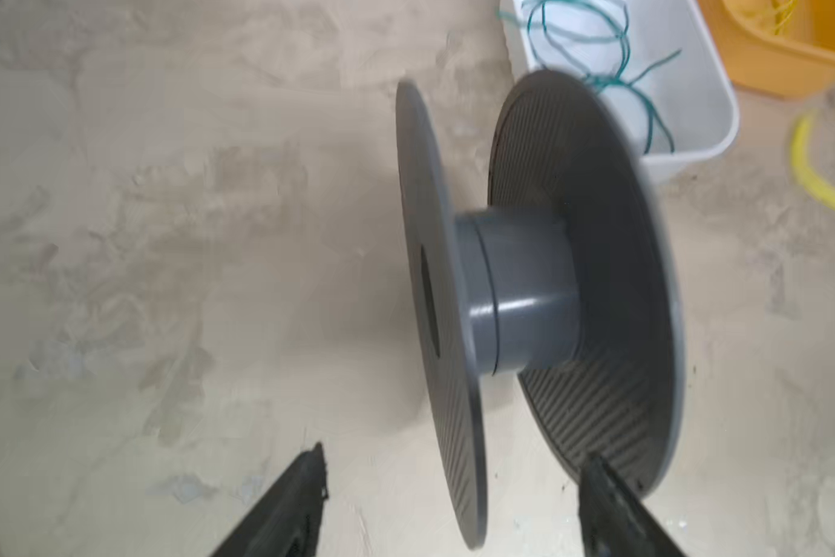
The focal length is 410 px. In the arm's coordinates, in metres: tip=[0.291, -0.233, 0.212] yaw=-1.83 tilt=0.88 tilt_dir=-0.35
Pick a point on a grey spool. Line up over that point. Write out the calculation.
Grey spool: at (541, 279)
Where the gripper would land: (416, 452)
Gap right in the picture ~ 0.041 m
Gap up in the picture ~ 0.060 m
Picture right, in the arm's axes = (cos(yaw), sin(yaw)) = (cos(-1.83), sin(-1.83)) = (-0.256, -0.967)
Picture up, in the arm's axes = (-sin(yaw), cos(yaw)) = (0.967, -0.256)
Move = gap right * picture right + gap up * picture up = 0.041 * (-0.256, -0.967) + 0.060 * (0.967, -0.256) = (0.048, -0.055) m
Goal = tip + move = (0.291, -0.233) + (0.048, -0.055) = (0.339, -0.288) m
Distance to move = sqrt(0.048**2 + (-0.055)**2) = 0.073 m
Already lined up (within 0.02 m)? 0.073 >= 0.02, so no
